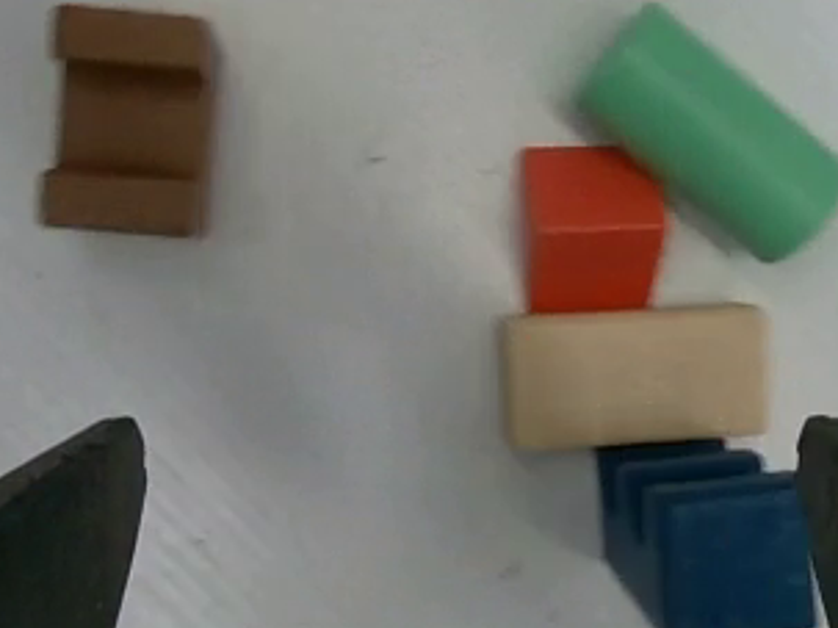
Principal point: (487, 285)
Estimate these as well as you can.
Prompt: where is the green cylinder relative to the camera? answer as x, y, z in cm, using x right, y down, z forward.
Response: (3.7, -4.0, 22.7)

